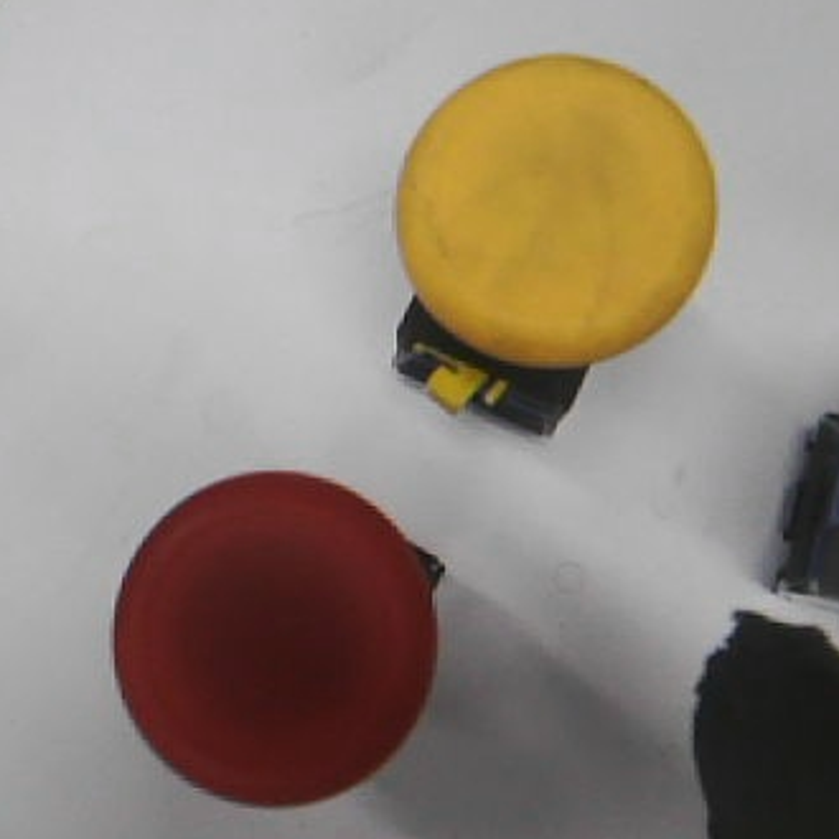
Could a parallel gripper set to 2 cm close around the yellow button at <558, 207>?
A. Yes
B. No
B
open gripper how much for the red button at <275, 616>?
A. 7.9 cm
B. 3.8 cm
C. 1.8 cm
B
